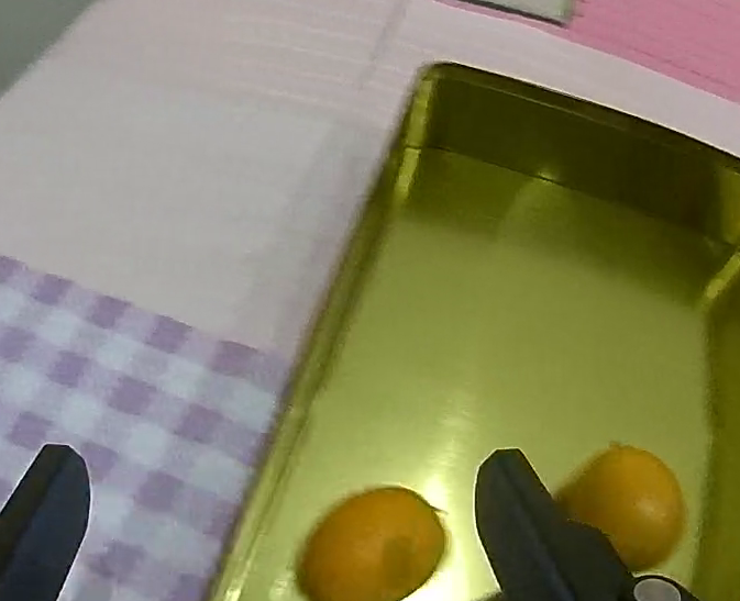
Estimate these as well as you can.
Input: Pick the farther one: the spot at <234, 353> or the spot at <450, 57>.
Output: spot at <450, 57>
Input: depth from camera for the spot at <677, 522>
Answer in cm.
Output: 18.0
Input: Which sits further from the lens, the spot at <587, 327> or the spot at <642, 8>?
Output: spot at <642, 8>
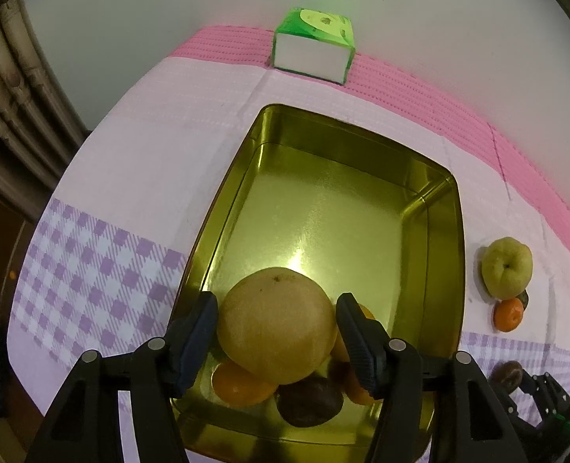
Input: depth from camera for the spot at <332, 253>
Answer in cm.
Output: 17.8
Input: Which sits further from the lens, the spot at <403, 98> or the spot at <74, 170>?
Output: spot at <403, 98>
